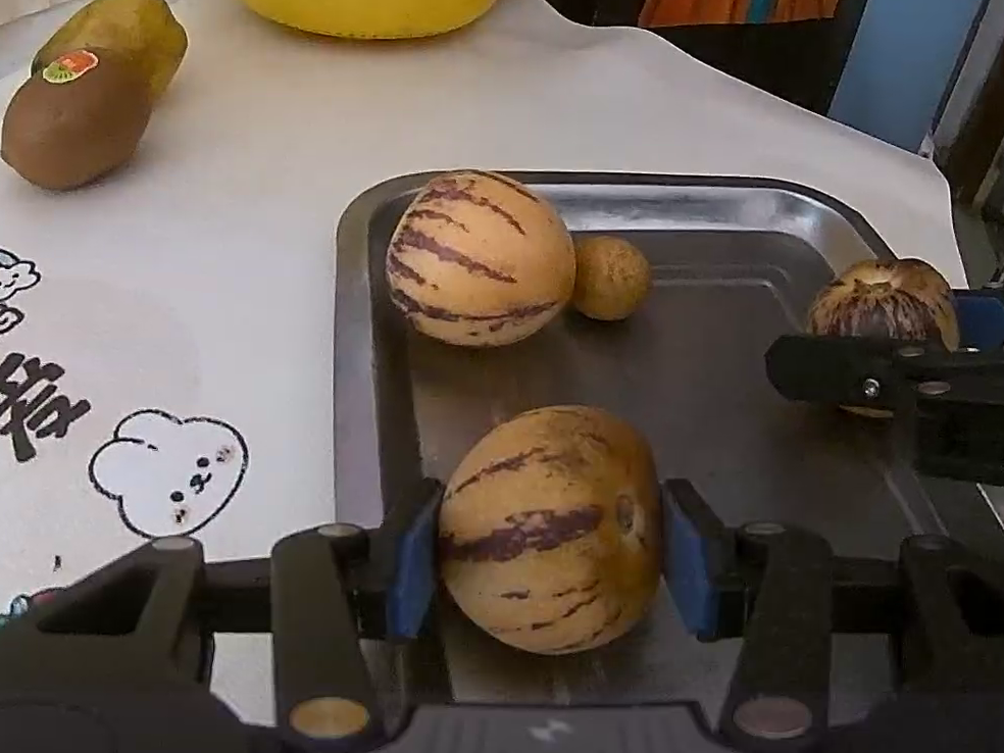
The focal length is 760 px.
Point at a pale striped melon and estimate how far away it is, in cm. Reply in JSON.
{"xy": [549, 531], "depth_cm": 12.3}
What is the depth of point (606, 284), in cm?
22.7
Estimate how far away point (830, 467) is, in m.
0.207
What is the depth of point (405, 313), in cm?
20.6
